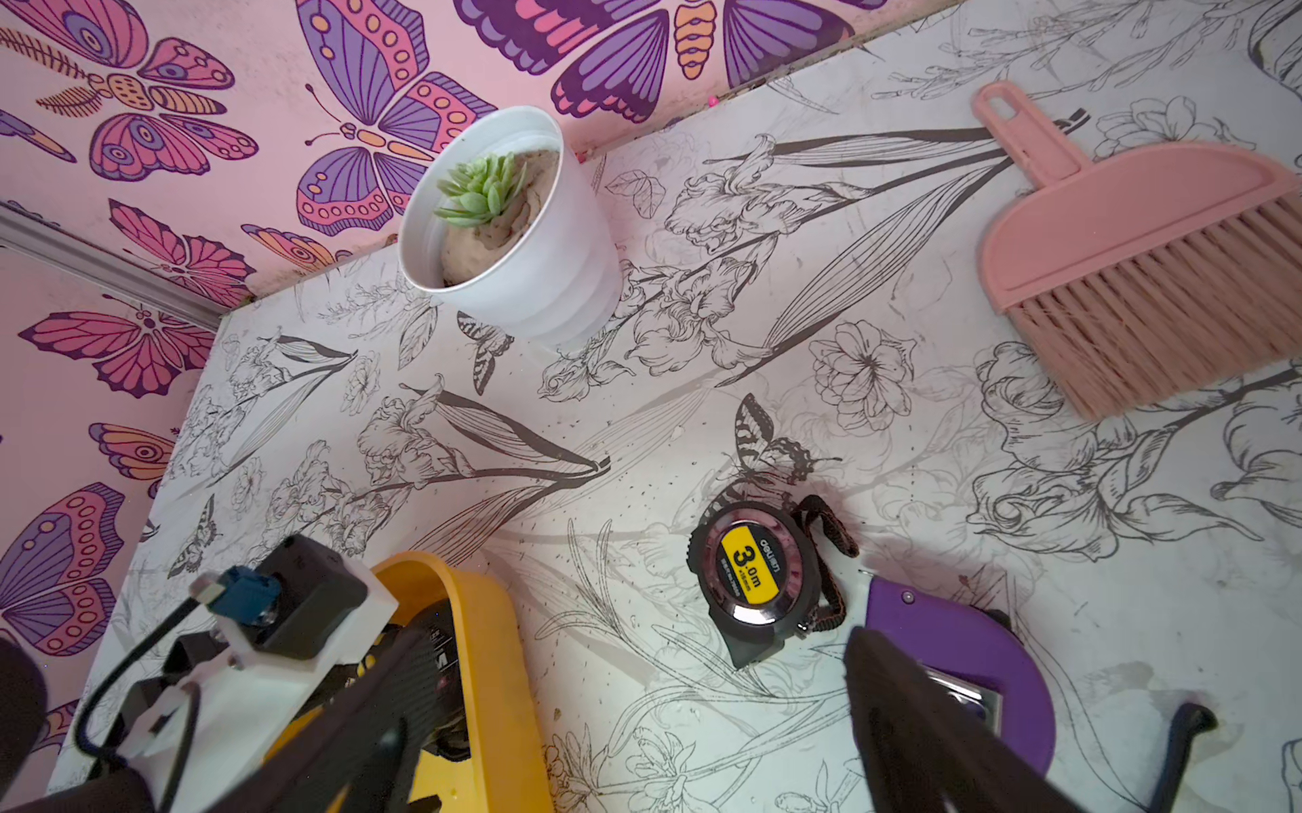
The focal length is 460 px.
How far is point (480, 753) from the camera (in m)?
0.212
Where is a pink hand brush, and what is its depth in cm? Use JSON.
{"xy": [1141, 269], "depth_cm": 21.6}
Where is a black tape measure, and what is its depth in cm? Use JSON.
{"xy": [757, 566], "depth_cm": 21.7}
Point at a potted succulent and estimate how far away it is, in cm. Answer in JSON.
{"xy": [544, 252], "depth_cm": 26.0}
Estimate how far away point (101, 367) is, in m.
0.603
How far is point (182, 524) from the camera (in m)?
0.527
